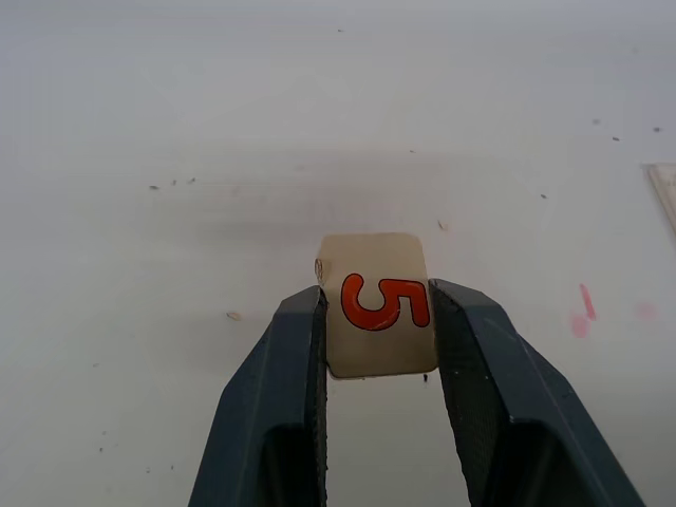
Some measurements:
**How much more depth does the spot at (233, 319) have than the spot at (414, 241)?**
3.8 cm behind.

**Give me the depth of the spot at (369, 281).**
Depth: 9.9 cm.

**What's the z-distance of the spot at (213, 421) from the camera?**
Around 6.2 cm.

